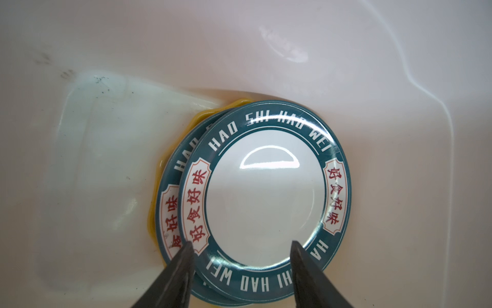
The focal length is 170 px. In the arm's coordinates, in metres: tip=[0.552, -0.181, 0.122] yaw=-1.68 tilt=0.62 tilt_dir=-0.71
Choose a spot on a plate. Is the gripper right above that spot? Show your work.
Plate: pixel (265, 189)
Going straight down, the gripper lands at: (211, 211)
Offset right in the picture ≈ 0.059 m
Offset up in the picture ≈ 0.015 m
Picture right, in the arm's axes = (cos(yaw), sin(yaw)) = (cos(-1.68), sin(-1.68)) = (-0.109, -0.994)
Picture up, in the arm's axes = (-sin(yaw), cos(yaw)) = (0.994, -0.109)
Move = offset right · picture right + offset up · picture up = 0.059 · (-0.109, -0.994) + 0.015 · (0.994, -0.109) = (0.008, -0.060) m
Goal = tip + move = (0.552, -0.181) + (0.008, -0.060) = (0.560, -0.241) m
Distance to move = √(0.008² + (-0.060)²) = 0.061 m
Lined up (within 0.02 m)? 0.061 ≥ 0.02, so no
